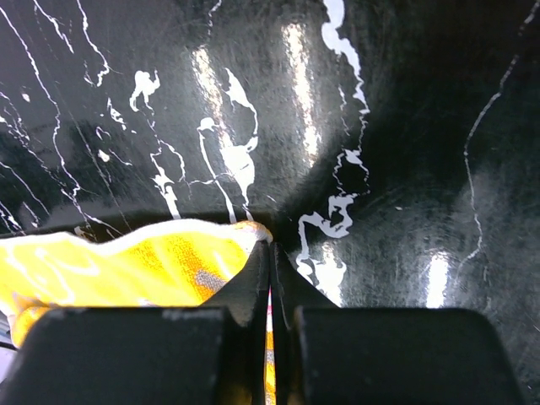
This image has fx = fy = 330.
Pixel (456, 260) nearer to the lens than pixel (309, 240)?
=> Yes
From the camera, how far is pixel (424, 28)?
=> About 3.2 inches.
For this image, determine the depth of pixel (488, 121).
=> About 3.4 inches from the camera.
